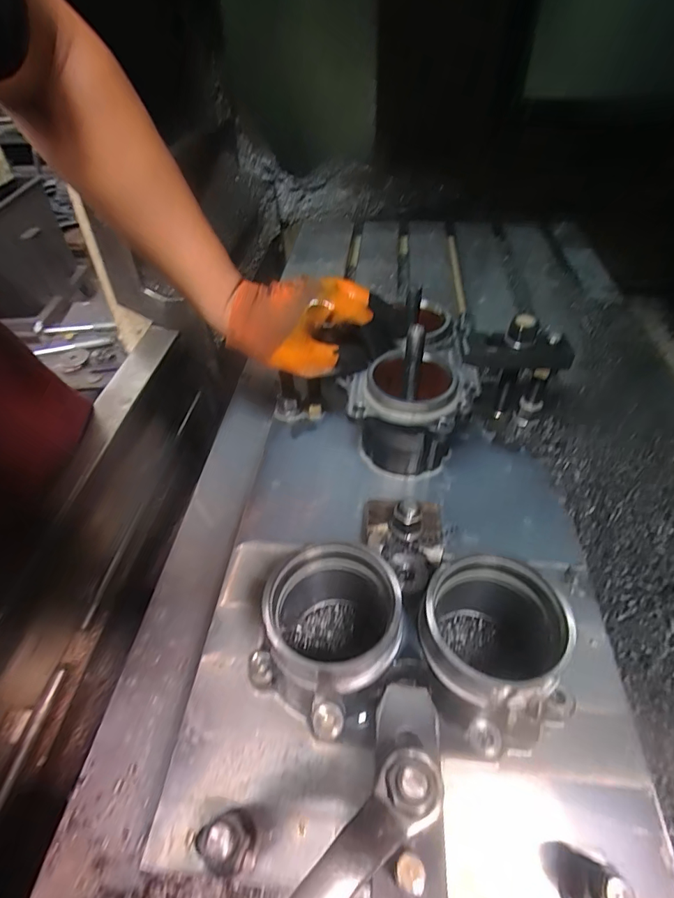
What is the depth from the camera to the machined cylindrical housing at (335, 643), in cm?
30.8
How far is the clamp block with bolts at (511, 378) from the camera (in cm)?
45.6
